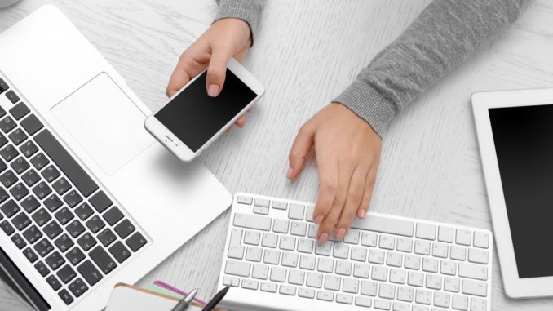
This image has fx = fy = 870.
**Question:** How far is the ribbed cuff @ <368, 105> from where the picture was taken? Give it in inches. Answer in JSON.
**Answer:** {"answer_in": 41.8}

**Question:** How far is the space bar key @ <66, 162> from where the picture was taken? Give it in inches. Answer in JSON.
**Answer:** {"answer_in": 40.3}

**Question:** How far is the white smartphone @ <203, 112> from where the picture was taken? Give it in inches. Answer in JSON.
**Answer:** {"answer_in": 40.0}

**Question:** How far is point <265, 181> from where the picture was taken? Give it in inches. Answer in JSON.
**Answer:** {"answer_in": 41.4}

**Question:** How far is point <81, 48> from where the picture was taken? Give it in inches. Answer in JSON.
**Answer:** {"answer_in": 41.9}

